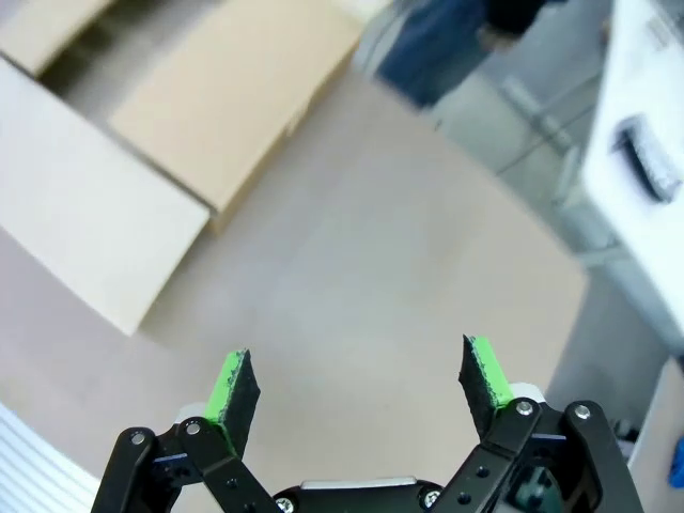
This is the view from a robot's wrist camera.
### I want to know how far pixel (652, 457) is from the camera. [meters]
0.803

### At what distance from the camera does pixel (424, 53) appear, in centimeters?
68.0

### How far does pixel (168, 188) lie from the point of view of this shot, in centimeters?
28.9

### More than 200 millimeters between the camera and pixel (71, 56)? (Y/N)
Y

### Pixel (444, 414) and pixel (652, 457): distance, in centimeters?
98.2

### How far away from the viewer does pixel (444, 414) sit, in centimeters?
45.2

